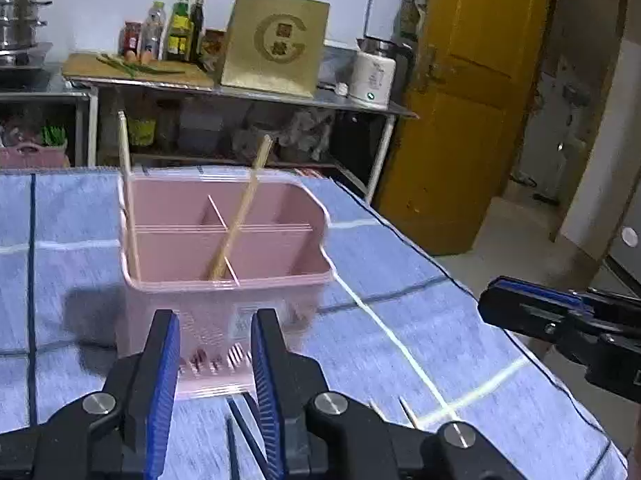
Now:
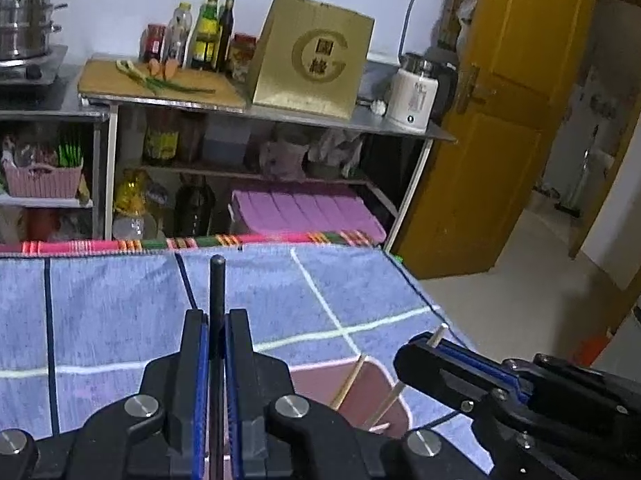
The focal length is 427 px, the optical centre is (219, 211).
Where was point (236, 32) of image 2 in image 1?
[207, 28]
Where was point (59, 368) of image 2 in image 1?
[39, 245]
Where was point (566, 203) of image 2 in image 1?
[545, 194]
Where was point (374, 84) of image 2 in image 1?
[337, 70]
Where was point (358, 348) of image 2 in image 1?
hidden
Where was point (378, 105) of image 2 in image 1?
[341, 87]
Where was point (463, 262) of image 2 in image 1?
[439, 243]
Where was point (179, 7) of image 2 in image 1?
[153, 6]
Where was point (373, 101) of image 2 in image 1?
[336, 84]
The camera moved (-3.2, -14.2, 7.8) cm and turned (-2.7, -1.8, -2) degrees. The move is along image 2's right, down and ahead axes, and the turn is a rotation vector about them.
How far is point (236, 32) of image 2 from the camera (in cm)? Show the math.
Same point in image 1: (207, 28)
Lens distortion: too large to triangulate
Depth by eye ~ 142.3 cm
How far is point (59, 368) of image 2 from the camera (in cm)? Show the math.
Same point in image 1: (39, 245)
Lens distortion: too large to triangulate
Depth by eye ~ 37.0 cm
